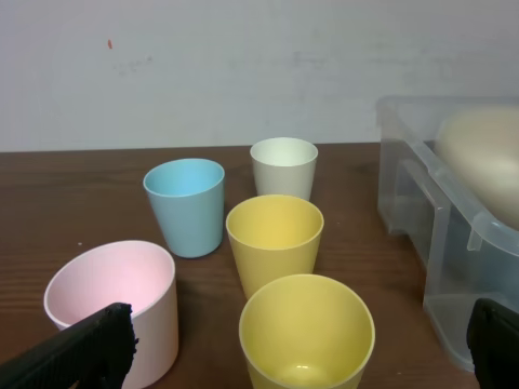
(1) A box must be placed so both the yellow cup at (274,223) and the pink cup at (122,271) are to its left in the image. Which one should it sit just beside, the pink cup at (122,271) or the yellow cup at (274,223)? Format: JSON
Solution: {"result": "the yellow cup"}
(2) Would the pink cup at (122,271) be in the half of this photo touching the neighbouring image if the neighbour went on the right? Format: JSON
Solution: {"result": "no"}
(3) Excluding the object nearer the left edge of the view, which one remains, the light blue cup at (185,183) or the yellow cup at (274,223)? Format: JSON
Solution: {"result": "the yellow cup"}
